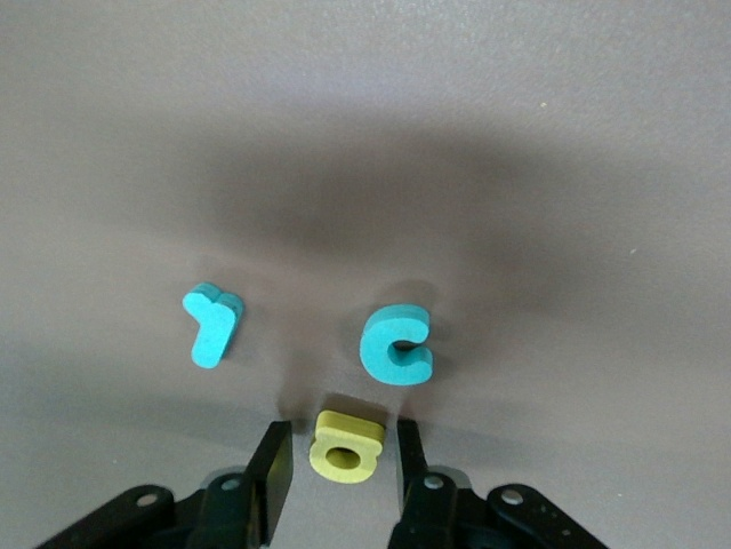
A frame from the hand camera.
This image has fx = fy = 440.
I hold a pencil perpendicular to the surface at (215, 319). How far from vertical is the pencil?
3 degrees.
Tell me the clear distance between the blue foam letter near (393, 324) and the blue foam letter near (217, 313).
3.7 centimeters.
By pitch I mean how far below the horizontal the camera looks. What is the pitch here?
65 degrees.
